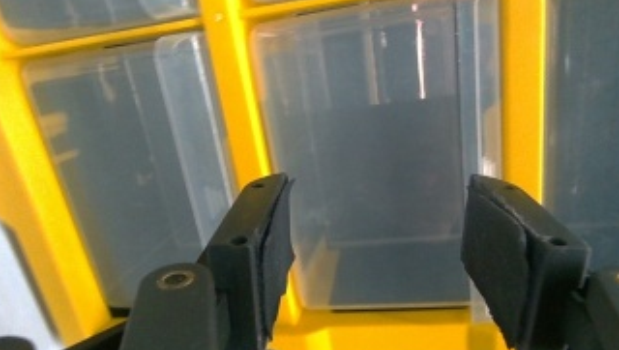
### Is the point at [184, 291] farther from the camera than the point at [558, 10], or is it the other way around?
The point at [558, 10].

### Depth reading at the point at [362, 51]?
Somewhere near 13.9 centimeters.

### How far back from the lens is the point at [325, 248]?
It's about 16.5 centimeters away.

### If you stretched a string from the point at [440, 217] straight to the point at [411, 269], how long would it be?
Estimated: 2.4 centimeters.

